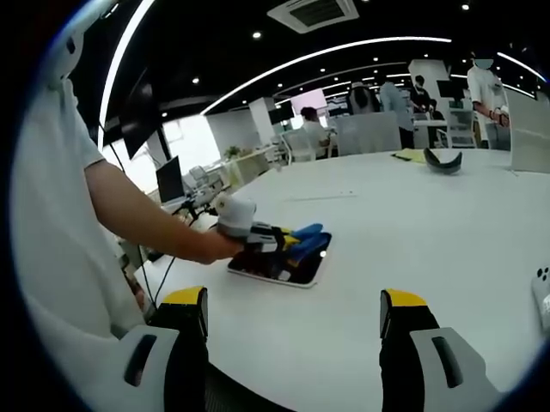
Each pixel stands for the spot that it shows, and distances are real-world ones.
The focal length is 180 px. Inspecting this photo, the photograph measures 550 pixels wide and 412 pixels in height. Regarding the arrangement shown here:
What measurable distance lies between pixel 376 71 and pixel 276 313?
717.8cm

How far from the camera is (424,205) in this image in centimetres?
38.6

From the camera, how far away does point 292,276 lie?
33.0cm

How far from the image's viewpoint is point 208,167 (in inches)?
184.42

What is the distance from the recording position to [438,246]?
25.6cm

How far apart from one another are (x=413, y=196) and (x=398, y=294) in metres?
0.481

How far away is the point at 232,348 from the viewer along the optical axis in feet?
0.713

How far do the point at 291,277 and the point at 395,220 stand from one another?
27.9cm

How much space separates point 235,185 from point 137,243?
4.210m

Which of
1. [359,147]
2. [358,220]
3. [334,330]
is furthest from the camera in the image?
[359,147]

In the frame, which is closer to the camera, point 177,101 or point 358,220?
point 358,220

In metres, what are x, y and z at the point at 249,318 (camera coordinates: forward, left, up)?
(0.268, 0.065, -0.189)

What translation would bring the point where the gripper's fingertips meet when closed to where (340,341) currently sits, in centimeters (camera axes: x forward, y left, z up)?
(6.3, -6.2, -12.3)

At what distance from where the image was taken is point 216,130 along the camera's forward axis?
5069 mm

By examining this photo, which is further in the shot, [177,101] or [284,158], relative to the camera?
[284,158]

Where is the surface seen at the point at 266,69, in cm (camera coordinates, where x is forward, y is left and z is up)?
(328.0, 47.3, 330.1)

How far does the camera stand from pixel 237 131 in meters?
5.721

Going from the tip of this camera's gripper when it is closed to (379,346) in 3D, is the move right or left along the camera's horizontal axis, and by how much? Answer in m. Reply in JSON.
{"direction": "right", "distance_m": 0.108}

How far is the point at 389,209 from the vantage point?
43.2 centimetres

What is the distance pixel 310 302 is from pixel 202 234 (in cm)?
22.3

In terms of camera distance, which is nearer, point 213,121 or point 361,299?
point 361,299

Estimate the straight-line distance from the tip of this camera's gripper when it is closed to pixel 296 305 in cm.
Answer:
17.9

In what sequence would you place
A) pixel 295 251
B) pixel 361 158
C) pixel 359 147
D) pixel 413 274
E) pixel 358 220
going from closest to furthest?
1. pixel 413 274
2. pixel 295 251
3. pixel 358 220
4. pixel 361 158
5. pixel 359 147

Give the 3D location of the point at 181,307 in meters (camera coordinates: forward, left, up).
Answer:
(0.075, 0.057, -0.053)

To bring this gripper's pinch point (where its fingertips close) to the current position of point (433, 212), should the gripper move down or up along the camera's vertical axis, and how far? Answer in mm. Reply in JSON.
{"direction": "up", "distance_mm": 49}

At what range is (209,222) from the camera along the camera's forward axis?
76.0 cm

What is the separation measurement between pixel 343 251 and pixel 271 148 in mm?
4500
